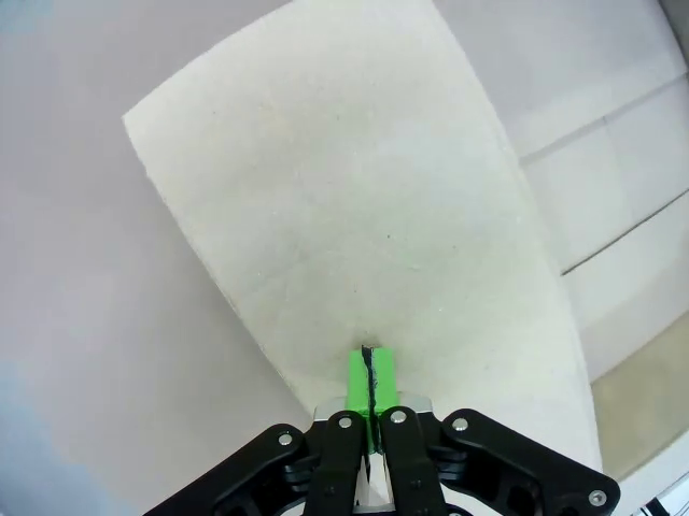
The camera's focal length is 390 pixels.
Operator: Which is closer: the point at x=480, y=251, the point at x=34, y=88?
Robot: the point at x=480, y=251
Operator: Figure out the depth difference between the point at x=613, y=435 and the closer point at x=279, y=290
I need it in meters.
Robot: 0.082m
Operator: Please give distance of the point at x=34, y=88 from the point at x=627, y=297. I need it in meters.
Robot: 0.512m
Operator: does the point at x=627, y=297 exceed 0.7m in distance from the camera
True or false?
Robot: false
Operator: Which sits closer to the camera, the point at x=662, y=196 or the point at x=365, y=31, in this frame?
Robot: the point at x=365, y=31
